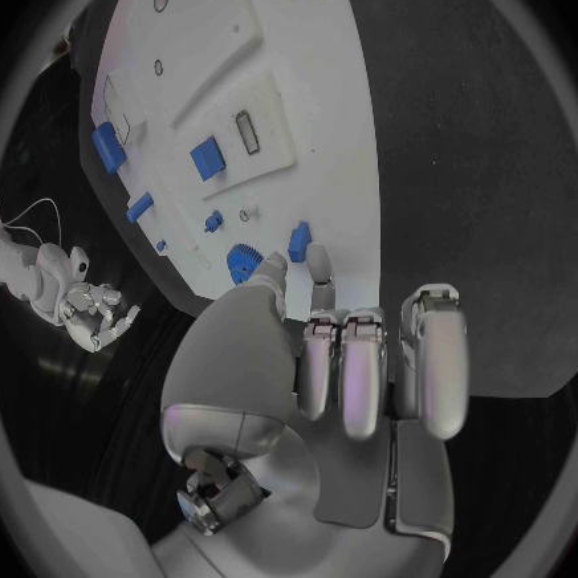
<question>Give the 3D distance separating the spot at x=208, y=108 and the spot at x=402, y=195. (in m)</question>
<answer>0.145 m</answer>
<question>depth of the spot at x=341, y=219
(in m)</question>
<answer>0.125 m</answer>
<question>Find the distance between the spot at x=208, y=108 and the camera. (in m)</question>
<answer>0.103 m</answer>
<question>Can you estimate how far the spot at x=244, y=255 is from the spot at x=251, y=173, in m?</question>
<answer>0.080 m</answer>
